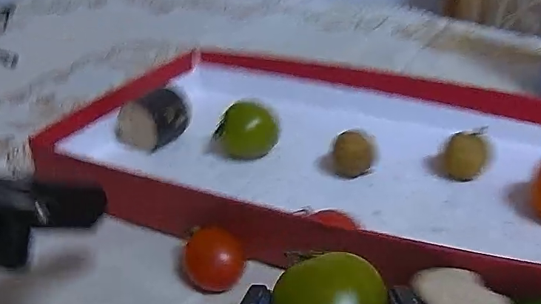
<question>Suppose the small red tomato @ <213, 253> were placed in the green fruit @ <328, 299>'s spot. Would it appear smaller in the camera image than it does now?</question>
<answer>no</answer>
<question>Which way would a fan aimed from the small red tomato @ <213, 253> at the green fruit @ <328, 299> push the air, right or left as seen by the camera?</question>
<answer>right</answer>
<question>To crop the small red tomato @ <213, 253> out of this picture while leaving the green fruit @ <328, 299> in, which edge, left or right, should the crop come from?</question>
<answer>left</answer>
